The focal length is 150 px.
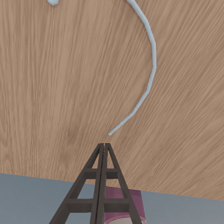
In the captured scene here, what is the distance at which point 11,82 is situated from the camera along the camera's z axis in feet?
0.487

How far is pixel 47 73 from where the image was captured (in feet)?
0.471

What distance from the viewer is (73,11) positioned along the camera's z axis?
11.5 cm

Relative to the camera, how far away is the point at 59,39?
12.6cm

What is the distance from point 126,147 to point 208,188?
0.206 meters

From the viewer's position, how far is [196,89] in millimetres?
157

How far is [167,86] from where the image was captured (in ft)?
0.505

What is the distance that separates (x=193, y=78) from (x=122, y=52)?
7.6 cm

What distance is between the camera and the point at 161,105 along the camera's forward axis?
0.549ft

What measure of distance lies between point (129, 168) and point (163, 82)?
0.147m

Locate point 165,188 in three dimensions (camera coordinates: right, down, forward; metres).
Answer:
(0.098, 0.139, 0.278)

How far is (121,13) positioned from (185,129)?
0.149m

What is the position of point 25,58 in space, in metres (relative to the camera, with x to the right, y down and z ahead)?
(-0.073, -0.046, 0.135)

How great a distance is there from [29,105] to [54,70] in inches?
1.99

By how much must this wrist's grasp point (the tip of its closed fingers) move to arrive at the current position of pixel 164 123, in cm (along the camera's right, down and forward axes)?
(6.8, -1.0, 7.3)

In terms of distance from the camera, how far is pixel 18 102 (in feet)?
0.529

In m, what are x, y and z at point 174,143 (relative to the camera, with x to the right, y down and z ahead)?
(0.084, 0.042, 0.205)

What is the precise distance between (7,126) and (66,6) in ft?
0.466

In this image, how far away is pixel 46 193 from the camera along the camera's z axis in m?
1.914
